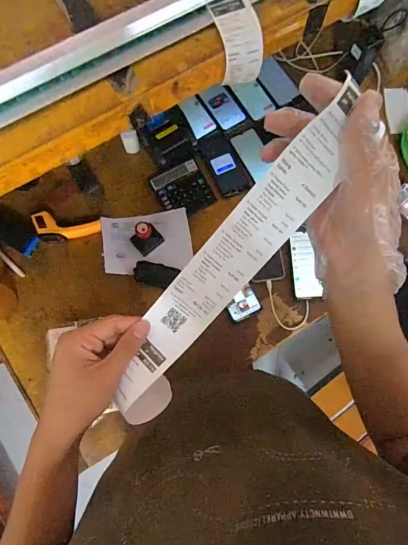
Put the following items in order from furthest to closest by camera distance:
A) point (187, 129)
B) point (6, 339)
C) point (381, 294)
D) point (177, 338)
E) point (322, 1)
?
point (187, 129)
point (6, 339)
point (322, 1)
point (177, 338)
point (381, 294)

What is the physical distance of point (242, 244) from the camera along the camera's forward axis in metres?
0.322

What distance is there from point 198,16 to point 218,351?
1.953 ft

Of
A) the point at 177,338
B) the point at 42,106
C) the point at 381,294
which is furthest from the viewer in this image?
the point at 42,106

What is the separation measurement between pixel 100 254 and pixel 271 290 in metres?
0.410

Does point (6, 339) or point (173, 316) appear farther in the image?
point (6, 339)

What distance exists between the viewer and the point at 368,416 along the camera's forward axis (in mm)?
377

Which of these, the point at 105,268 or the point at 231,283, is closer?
the point at 231,283

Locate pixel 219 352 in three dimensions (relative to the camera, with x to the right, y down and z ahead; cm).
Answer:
(3.7, 19.4, 76.7)

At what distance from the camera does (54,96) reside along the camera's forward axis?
45.2 cm

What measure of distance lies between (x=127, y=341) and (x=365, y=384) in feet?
0.910

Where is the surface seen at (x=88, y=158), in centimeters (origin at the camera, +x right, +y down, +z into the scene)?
(-28.2, -27.1, 87.3)

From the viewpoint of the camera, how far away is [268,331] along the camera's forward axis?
0.756 metres

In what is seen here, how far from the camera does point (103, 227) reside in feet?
2.655

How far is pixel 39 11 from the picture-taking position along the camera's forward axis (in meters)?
0.486

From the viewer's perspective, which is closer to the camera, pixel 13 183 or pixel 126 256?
pixel 13 183

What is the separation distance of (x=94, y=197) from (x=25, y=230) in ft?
0.603

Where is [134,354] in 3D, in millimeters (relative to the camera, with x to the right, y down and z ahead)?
(-72, 87, 340)

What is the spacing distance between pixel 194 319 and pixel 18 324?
0.582 meters

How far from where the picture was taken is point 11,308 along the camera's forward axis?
30.11 inches

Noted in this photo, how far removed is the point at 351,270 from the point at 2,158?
421 mm

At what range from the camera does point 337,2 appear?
51.5 cm

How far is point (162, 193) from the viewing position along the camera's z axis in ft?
2.749
